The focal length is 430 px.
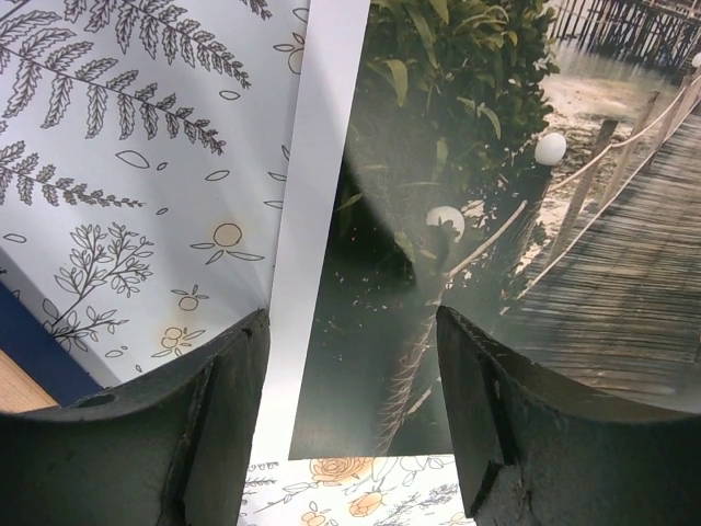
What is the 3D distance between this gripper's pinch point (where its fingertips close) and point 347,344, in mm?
21

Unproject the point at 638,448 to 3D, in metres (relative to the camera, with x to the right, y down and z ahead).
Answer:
(0.032, 0.021, 0.048)

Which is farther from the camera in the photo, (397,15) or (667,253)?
(667,253)

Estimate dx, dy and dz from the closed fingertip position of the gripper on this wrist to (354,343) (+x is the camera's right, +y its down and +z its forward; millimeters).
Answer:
(1, 11, 18)

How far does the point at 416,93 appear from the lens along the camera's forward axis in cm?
13.0

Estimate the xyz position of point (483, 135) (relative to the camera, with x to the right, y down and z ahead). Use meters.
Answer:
(0.042, -0.043, 0.142)

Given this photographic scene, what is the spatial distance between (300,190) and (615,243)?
0.444 ft

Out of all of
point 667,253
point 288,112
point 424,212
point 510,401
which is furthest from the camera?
point 667,253

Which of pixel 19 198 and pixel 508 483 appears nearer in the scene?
pixel 508 483

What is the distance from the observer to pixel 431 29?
0.402 ft

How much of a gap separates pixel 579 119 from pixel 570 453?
128 millimetres

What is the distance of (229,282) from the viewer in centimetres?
14.2

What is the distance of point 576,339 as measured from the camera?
0.657 feet

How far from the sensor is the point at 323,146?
130 millimetres

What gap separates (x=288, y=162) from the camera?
12.9cm

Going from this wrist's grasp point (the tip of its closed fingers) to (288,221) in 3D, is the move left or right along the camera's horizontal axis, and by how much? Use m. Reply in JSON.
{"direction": "left", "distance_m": 0.020}

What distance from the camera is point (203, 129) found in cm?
11.9

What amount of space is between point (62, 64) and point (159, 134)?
0.03m

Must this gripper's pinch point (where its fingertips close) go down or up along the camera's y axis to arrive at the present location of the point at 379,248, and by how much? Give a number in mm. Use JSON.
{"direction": "up", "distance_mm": 25}

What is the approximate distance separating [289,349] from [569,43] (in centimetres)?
14.0

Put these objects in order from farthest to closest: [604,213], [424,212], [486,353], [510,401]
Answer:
[604,213] > [424,212] > [486,353] > [510,401]

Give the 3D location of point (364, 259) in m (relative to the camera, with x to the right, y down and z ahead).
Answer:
(0.002, -0.002, 0.152)

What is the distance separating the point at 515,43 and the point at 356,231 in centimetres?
7.6

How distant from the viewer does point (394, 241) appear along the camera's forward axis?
0.498 ft

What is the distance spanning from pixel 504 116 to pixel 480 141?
11 millimetres

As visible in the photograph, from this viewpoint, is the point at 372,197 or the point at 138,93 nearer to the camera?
the point at 138,93

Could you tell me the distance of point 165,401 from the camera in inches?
2.81
